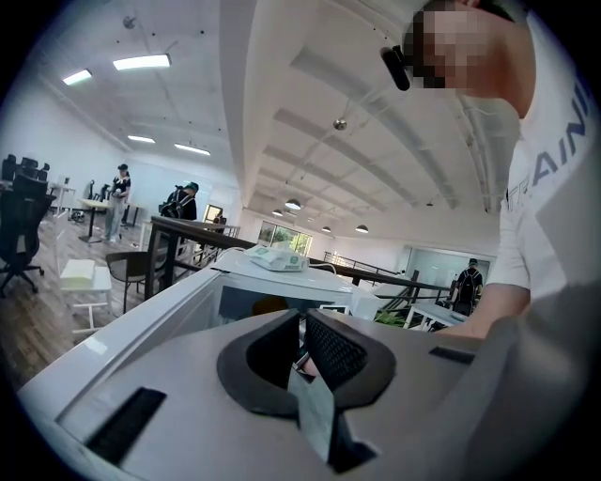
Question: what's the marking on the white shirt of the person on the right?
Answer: Large dark printed letters

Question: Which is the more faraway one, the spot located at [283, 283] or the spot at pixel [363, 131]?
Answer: The more distant is the spot at pixel [363, 131].

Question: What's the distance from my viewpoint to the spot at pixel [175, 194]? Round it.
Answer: It's roughly 150 cm from the lens.

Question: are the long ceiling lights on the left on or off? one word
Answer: On

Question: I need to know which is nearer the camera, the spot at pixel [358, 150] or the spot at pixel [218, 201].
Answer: Going with the spot at pixel [358, 150].

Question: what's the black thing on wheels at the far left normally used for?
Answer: Sitting at a desk

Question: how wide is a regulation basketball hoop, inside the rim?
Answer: About 45 cm (18 inches)

